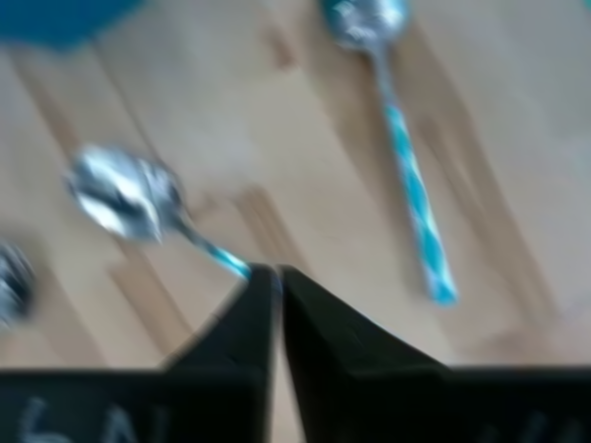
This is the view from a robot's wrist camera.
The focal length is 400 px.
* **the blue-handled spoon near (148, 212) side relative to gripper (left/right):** left
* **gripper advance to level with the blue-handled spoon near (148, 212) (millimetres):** 103
